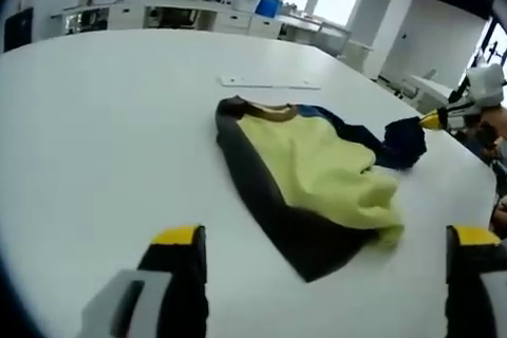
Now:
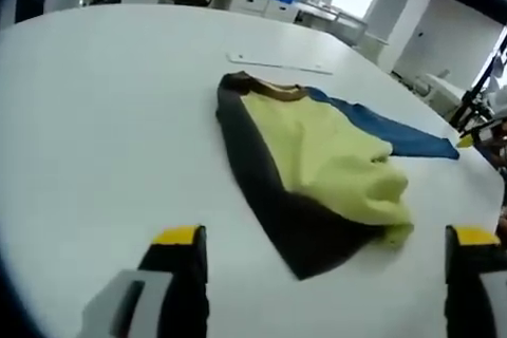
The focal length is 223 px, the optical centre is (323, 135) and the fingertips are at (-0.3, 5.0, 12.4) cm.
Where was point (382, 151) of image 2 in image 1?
[369, 161]
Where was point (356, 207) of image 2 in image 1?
[350, 215]
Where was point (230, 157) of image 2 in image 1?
[234, 179]
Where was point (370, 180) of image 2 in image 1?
[360, 189]
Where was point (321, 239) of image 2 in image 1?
[322, 245]
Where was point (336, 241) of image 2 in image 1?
[337, 245]
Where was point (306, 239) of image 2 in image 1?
[309, 246]
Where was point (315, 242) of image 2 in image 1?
[317, 248]
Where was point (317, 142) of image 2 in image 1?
[309, 156]
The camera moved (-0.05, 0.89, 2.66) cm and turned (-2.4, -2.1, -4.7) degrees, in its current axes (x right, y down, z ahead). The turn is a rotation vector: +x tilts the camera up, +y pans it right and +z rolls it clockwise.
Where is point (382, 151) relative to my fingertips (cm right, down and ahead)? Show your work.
Same point in image 1: (369, 161)
Lens distortion: small
Corrected for the turn = (369, 161) rotated by (2.4, 2.1, 4.7) degrees = (375, 156)
Disparity in x = 375 - 382 = -7 px, too small to triangulate
Depth ≈ 33.5 cm
Right of the camera ≈ 9.1 cm
Down from the camera ≈ 2.5 cm
Offset = (right, down, depth) - fingertips = (9.1, 2.5, 33.5) - (-0.3, 5.0, 12.4) = (9.4, -2.5, 21.1) cm
Would closing now pinch that exact spot? no
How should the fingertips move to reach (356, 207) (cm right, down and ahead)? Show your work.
Same point in image 1: (350, 215)
Lens distortion: small
Corrected for the turn = (350, 215) rotated by (2.4, 2.1, 4.7) degrees = (352, 207)
Disparity in x = 352 - 356 = -4 px, too small to triangulate
Depth ≈ 18.5 cm
Right of the camera ≈ 2.9 cm
Down from the camera ≈ 6.3 cm
Offset = (right, down, depth) - fingertips = (2.9, 6.3, 18.5) - (-0.3, 5.0, 12.4) = (3.2, 1.3, 6.1) cm
Would closing now pinch that exact spot? no
